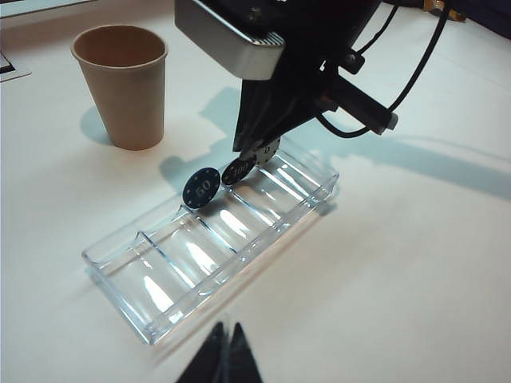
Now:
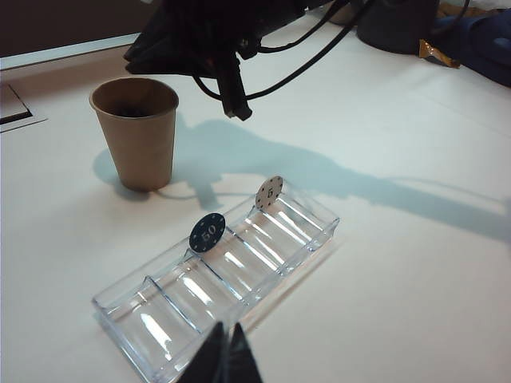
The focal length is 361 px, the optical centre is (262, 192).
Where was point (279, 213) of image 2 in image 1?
[277, 169]
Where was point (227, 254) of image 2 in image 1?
[222, 210]
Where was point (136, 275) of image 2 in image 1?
[127, 230]
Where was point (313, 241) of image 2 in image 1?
[311, 197]
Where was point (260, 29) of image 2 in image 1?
moved
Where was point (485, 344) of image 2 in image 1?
[485, 297]
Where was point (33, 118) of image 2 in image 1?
[15, 72]
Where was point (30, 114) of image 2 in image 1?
[12, 68]
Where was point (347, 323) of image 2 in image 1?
[345, 277]
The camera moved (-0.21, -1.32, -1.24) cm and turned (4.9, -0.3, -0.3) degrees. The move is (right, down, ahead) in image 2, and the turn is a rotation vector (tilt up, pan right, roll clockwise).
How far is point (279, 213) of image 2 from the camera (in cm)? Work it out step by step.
Same point in image 1: (277, 169)
Lens distortion: small
With the camera's turn undone = (277, 169) rotated by (-4.9, 0.3, 0.3) degrees = (279, 200)
Disparity in y = 200 - 213 = -13 px
Pixels from centre = 200 - 192 = 8 px
Depth = (focal length * move down - pixels from centre * move ahead) / disparity = (361 * (-1.32) - 8 * (-1.24)) / (-13) = (-476.52 - (-9.92)) / (-13) = -466.6 / (-13) = 35.9 cm
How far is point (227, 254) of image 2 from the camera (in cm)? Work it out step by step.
Same point in image 1: (222, 210)
Lens distortion: small
With the camera's turn undone = (222, 210) rotated by (-4.9, 0.3, 0.3) degrees = (223, 241)
Disparity in y = 241 - 254 = -13 px
Pixels from centre = 241 - 192 = 49 px
Depth = (focal length * move down - pixels from centre * move ahead) / disparity = (361 * (-1.32) - 49 * (-1.24)) / (-13) = (-476.52 - (-60.76)) / (-13) = -415.76 / (-13) = 32.0 cm
